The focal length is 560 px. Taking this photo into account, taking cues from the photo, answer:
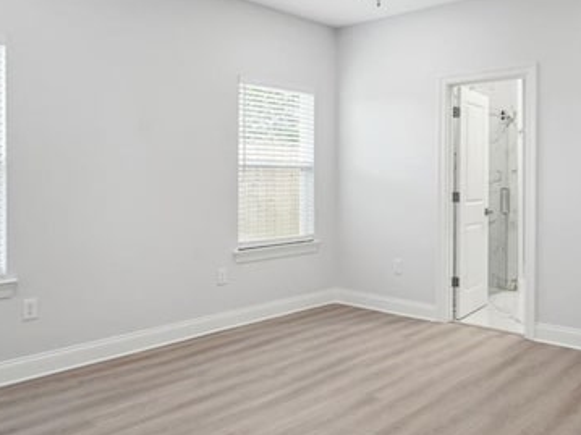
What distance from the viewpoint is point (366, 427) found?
116 inches

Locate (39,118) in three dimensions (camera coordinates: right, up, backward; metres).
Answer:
(-1.59, 0.65, -3.86)

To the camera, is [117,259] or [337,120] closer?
[117,259]

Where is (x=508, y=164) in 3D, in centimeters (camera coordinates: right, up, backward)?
(258, 63, -627)

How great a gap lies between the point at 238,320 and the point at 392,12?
3111 millimetres

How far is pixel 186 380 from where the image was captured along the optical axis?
3758mm

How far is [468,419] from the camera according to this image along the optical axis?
9.71ft

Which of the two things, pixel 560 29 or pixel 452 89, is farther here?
pixel 452 89

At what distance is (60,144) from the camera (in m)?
3.95

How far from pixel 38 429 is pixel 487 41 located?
13.3 ft

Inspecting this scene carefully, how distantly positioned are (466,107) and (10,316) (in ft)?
12.8

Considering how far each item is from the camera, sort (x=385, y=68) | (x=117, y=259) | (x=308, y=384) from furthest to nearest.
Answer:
(x=385, y=68)
(x=117, y=259)
(x=308, y=384)

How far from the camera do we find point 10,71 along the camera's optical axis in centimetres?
373

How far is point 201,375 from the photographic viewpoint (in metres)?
3.83

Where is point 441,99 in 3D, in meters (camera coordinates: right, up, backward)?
(1.35, 1.06, -4.80)

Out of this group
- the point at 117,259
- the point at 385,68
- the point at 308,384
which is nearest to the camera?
the point at 308,384

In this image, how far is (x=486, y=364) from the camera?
3.77 meters

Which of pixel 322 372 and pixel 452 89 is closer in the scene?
pixel 322 372

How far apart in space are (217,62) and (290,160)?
3.80 ft

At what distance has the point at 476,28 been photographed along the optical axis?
176 inches

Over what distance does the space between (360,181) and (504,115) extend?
2034mm

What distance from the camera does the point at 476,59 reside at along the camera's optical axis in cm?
450

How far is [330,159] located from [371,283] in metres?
1.33
